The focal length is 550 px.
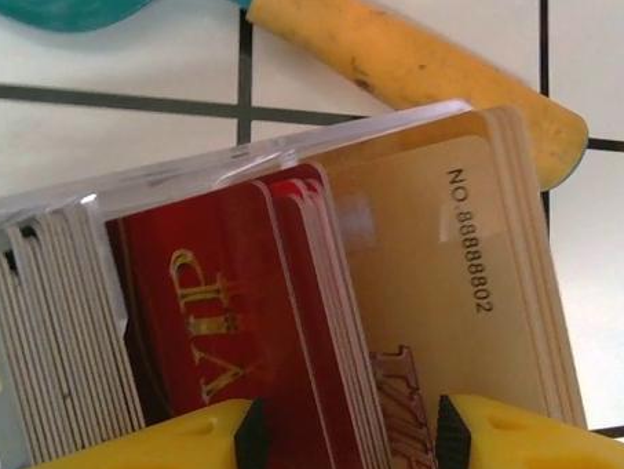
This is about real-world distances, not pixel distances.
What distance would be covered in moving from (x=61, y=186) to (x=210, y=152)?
37 mm

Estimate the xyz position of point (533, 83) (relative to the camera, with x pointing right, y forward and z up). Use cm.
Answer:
(7.3, 17.5, 5.0)

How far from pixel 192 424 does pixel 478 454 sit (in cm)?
4.1

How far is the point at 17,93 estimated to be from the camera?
0.434ft

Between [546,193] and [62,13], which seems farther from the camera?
[546,193]

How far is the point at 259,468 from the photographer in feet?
0.28

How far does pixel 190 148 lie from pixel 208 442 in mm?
87

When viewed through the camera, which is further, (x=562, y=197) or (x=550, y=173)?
(x=562, y=197)

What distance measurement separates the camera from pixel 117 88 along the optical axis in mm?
139

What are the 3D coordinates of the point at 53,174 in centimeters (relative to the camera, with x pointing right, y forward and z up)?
(-6.3, 13.4, 1.5)

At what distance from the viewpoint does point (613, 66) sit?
18.5 centimetres

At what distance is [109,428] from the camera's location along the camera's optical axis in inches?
3.44

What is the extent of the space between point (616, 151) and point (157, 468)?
7.10 inches

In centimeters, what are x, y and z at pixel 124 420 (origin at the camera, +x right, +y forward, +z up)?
(-2.9, 8.7, -2.9)

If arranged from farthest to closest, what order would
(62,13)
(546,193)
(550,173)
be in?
(546,193), (550,173), (62,13)

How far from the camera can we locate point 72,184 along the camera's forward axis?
13.5 centimetres

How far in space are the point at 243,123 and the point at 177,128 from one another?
0.69 inches

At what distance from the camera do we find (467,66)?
14.2 cm

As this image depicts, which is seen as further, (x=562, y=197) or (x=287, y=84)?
(x=562, y=197)

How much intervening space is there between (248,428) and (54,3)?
10.7 centimetres

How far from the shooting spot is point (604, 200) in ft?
0.60

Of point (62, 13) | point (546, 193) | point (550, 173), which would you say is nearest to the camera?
point (62, 13)

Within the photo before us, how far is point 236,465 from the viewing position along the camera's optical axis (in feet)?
0.26
